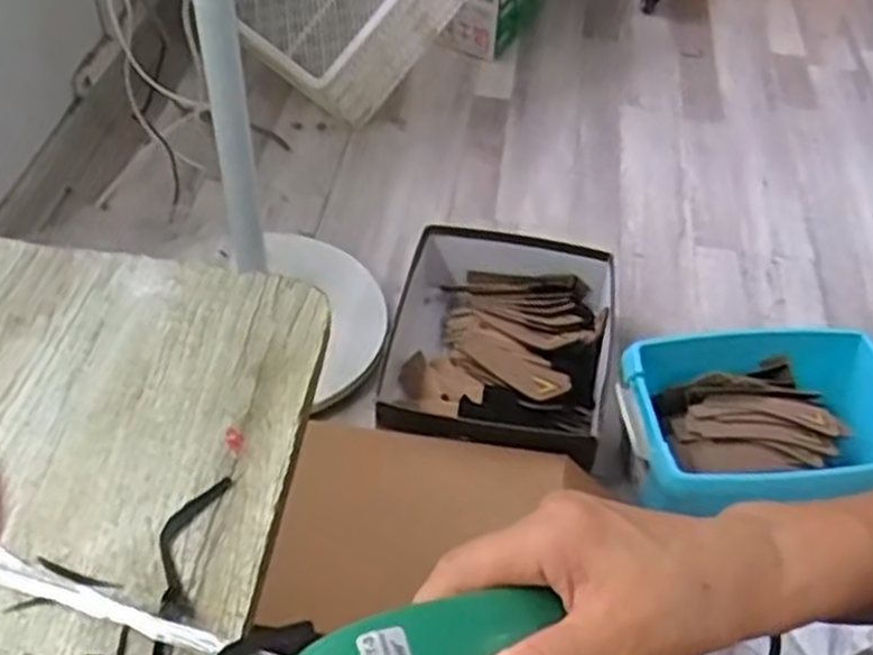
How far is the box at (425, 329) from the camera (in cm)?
118.5
